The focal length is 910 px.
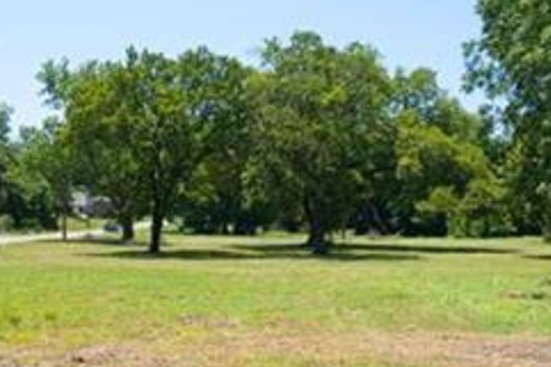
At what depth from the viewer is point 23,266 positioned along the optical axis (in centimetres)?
3116

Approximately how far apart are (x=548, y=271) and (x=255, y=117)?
2108 cm

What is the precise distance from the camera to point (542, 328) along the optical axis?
1428cm

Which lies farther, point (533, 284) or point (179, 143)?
point (179, 143)

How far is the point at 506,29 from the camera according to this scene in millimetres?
23271

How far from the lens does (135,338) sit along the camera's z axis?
1283cm

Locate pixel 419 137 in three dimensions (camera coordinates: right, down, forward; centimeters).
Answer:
(997, -316, 6538)

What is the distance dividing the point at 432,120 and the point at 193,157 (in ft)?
123

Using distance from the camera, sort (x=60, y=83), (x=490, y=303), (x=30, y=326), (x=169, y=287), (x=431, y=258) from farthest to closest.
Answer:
(x=60, y=83), (x=431, y=258), (x=169, y=287), (x=490, y=303), (x=30, y=326)

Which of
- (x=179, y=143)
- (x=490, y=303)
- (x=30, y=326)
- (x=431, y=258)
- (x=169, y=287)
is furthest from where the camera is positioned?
(x=179, y=143)

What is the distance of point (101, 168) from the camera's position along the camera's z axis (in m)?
48.1

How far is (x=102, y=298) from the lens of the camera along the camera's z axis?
61.2ft

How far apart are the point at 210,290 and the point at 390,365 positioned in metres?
10.9

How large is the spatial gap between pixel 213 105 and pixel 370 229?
33543 mm

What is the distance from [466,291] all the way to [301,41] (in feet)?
104

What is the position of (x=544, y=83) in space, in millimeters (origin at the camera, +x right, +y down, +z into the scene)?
(5325, -1978, 18908)

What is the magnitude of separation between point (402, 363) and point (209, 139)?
36.8 metres

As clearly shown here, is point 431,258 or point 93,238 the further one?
point 93,238

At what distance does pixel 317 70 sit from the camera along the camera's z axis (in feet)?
158

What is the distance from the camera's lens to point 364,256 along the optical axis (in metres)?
41.6

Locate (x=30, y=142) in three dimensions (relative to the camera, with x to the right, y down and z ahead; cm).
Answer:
(-1873, -313, 6878)

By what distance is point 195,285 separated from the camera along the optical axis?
75.2 ft

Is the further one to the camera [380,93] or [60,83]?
[60,83]
